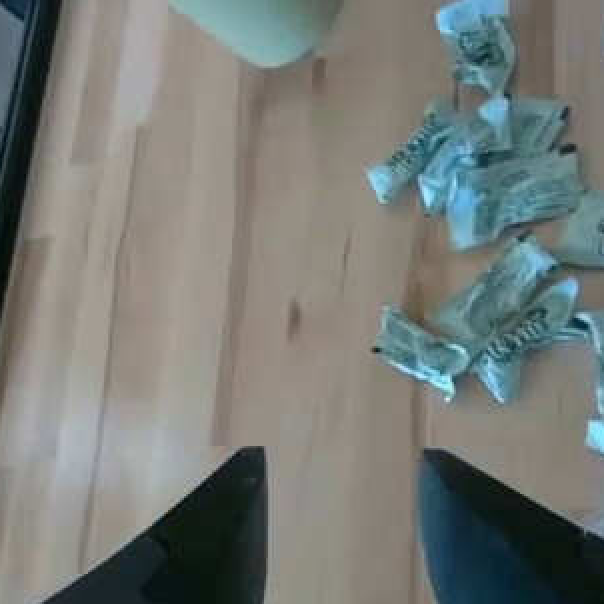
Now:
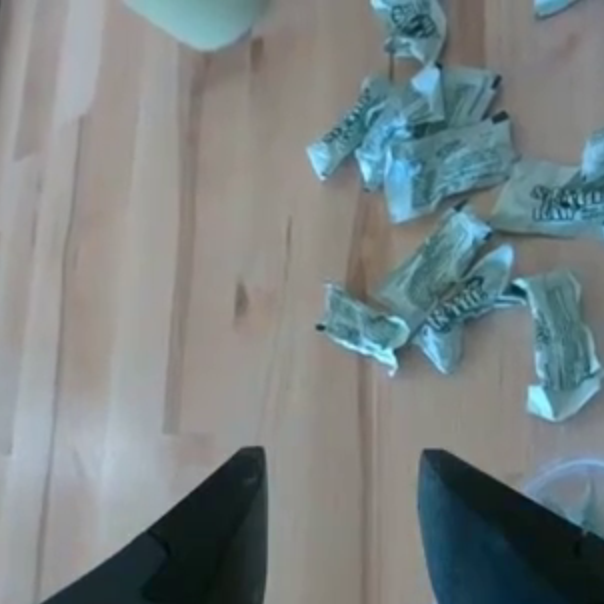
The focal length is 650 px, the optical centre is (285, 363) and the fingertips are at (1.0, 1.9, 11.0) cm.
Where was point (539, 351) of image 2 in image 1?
[601, 386]
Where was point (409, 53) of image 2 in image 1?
[476, 81]
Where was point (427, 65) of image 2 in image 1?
[494, 93]
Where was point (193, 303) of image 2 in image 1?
[245, 317]
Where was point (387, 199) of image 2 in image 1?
[448, 225]
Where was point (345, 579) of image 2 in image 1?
[390, 600]
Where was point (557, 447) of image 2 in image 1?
out of view
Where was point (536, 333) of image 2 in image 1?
[599, 368]
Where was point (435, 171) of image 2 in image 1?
[499, 200]
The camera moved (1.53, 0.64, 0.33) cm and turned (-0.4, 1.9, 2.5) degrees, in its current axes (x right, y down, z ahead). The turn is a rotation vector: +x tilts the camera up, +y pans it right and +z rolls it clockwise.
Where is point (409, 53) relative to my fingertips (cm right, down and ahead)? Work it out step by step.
Same point in image 1: (476, 81)
Lens distortion: small
With the camera's turn undone = (476, 81) rotated by (0.4, -1.9, -2.5) degrees = (441, 71)
Parallax in x = 441 − 409 = 32 px
Pixels from centre = 441 − 285 = 156 px
Depth = (focal length × move right − pixels from centre × move ahead) ÷ parallax = (650 × 1.53 − 156 × 0.33) ÷ 32 = (994.5 − 51.48) ÷ 32 = 943.02 ÷ 32 = 29.5 cm
Right of the camera ≈ 5.6 cm
Down from the camera ≈ -14.2 cm
From the fingertips = (right, down, depth) − fingertips = (5.6, -14.2, 29.5) − (1.0, 1.9, 11.0) = (4.6, -16.1, 18.5) cm
Between the fingers? no
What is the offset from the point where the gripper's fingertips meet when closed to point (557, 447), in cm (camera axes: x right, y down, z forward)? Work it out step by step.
Same point in image 1: out of view, so can't triangulate
Depth ≈ 23.4 cm
Right of the camera = (x − centre x) × depth ÷ focal length = (557 − 285) × 23.4 ÷ 650 = 9.8 cm
Down from the camera = (y − centre y) × depth ÷ focal length = (447 − 363) × 23.4 ÷ 650 = 3.0 cm
From the fingertips = (right, down, depth) − fingertips = (9.8, 3.0, 23.4) − (1.0, 1.9, 11.0) = (8.8, 1.1, 12.4) cm
Between the fingers? no
